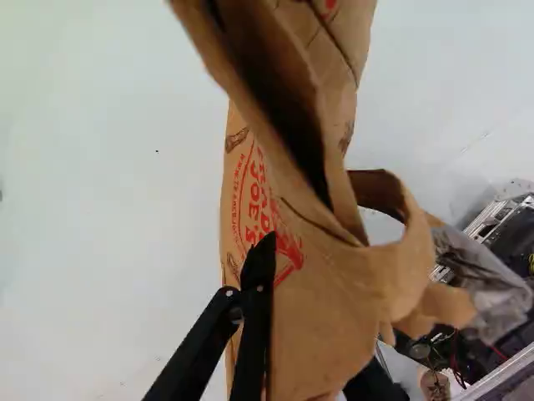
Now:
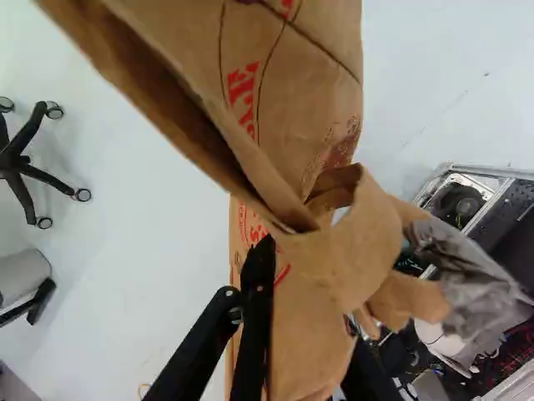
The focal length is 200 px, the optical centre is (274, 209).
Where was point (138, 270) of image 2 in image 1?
[80, 295]
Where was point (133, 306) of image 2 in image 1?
[77, 336]
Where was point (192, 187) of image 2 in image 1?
[154, 188]
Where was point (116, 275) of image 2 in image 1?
[49, 299]
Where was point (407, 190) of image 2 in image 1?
[455, 207]
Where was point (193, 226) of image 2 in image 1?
[158, 243]
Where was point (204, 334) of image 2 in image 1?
on the gripper
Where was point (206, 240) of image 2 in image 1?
[177, 261]
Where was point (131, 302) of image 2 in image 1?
[74, 332]
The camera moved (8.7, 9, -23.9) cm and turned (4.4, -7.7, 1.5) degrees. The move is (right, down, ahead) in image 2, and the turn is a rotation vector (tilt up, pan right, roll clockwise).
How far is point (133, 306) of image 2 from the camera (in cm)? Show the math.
Match in image 1: (77, 336)
Lens distortion: too large to triangulate
Depth by eye: about 116.0 cm
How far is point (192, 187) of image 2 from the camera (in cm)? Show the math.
Match in image 1: (154, 188)
Lens distortion: small
With the camera's turn undone = (154, 188) rotated by (-4.4, 7.7, -1.5) degrees = (188, 207)
Disparity in y = 207 - 187 = 20 px
Pixels from centre = 207 - 209 = -2 px
Depth = (focal length * move down - pixels from centre * move ahead) / disparity = (200 * 9 - (-2) * (-23.9)) / 20 = (1800 - 47.8) / 20 = 1752.2 / 20 = 87.6 cm
